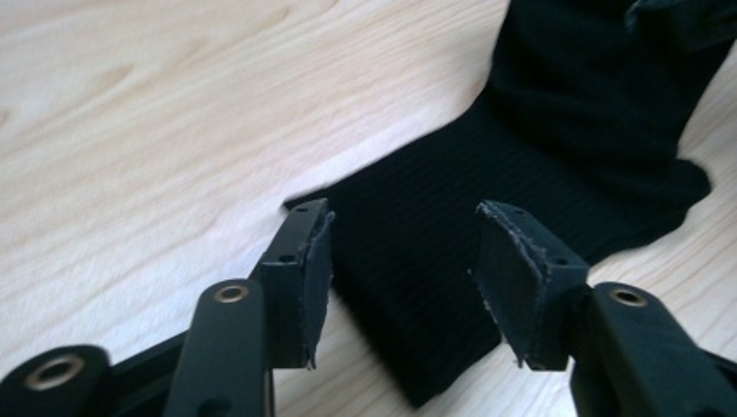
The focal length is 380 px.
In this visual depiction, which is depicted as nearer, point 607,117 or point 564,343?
point 564,343

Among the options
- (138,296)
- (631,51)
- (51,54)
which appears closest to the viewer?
(138,296)

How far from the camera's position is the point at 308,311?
0.076 meters

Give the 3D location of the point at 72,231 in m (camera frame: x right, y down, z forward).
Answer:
(-0.107, 0.008, 0.135)

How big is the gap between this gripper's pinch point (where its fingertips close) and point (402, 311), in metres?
0.030

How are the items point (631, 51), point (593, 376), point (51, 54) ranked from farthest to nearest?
point (51, 54)
point (631, 51)
point (593, 376)

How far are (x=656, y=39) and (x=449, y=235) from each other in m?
0.112

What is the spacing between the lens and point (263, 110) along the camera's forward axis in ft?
0.546

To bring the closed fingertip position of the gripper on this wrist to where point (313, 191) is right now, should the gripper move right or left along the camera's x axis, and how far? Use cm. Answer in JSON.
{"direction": "left", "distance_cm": 3.1}

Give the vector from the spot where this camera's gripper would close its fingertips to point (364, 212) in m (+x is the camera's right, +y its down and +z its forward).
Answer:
(-0.011, -0.006, 0.022)

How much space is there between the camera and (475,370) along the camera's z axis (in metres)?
0.121

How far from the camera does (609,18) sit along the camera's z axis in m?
0.151

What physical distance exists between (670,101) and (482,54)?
3.31 inches

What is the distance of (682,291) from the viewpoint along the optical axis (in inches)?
5.44

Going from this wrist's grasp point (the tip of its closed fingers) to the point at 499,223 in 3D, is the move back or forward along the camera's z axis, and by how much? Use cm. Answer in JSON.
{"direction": "back", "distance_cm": 2.7}

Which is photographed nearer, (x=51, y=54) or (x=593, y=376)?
(x=593, y=376)

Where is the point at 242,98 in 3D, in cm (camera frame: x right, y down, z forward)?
(-5.7, -5.0, 16.9)

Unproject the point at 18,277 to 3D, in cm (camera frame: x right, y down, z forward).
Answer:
(-11.8, 2.3, 12.6)

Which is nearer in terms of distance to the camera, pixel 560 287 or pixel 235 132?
pixel 560 287

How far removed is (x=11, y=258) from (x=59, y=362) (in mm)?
108

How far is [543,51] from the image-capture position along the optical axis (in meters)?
0.159

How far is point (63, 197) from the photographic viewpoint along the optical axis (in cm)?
14.1

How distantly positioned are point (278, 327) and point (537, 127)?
13.6 cm

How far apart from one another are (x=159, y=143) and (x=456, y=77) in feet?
0.451

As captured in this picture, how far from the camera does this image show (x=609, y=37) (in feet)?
0.490

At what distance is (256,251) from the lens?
5.35 inches

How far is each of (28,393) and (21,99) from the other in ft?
0.553
